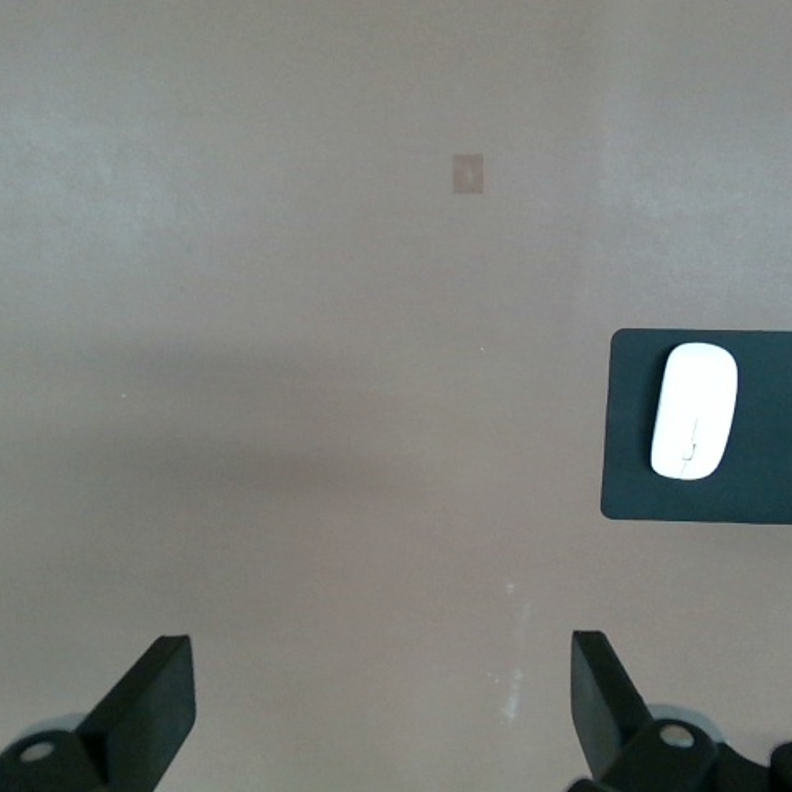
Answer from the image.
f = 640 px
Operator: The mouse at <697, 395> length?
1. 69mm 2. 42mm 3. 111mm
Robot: 3
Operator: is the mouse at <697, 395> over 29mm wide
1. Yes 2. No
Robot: 1
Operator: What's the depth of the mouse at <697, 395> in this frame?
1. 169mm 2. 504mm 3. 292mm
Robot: 2
